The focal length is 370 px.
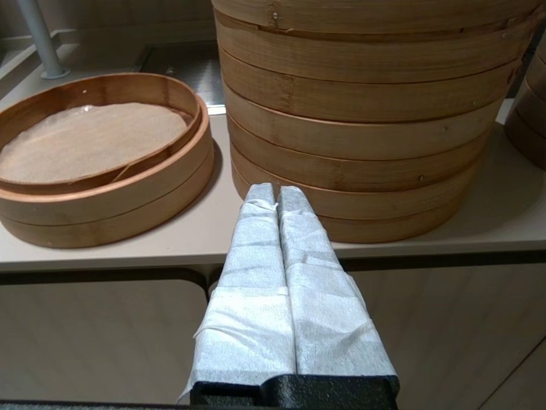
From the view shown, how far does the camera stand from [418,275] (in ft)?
1.256

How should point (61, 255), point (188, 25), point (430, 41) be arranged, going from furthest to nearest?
1. point (188, 25)
2. point (61, 255)
3. point (430, 41)

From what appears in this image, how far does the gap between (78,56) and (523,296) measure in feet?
2.969

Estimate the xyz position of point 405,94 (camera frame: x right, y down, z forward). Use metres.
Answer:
(0.092, -0.077, 0.267)

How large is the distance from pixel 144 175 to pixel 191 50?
0.532 metres

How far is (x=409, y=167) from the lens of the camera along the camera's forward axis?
0.310m

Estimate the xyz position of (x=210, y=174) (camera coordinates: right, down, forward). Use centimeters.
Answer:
(-7.4, -3.6, 43.2)

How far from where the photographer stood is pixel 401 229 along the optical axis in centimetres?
35.7

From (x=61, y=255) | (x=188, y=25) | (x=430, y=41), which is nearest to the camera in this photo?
(x=430, y=41)

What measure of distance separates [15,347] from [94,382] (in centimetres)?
13.0

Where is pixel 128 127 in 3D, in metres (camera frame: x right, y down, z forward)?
(-0.190, -0.102, 0.471)

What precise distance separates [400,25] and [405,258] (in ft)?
0.745

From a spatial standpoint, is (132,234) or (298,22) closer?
(298,22)

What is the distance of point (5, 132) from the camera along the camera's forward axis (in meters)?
0.437

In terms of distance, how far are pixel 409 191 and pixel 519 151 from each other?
0.221 m

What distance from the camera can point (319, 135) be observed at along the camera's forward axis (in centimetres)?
29.7

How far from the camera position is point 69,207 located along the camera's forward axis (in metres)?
0.325

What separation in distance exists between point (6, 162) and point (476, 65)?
1.569 ft

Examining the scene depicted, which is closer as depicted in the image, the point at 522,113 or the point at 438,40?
the point at 438,40

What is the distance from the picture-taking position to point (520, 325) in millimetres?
452

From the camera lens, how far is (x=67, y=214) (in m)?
0.330

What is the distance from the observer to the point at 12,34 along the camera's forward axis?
2.796 ft

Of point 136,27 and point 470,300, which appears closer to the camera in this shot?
point 470,300
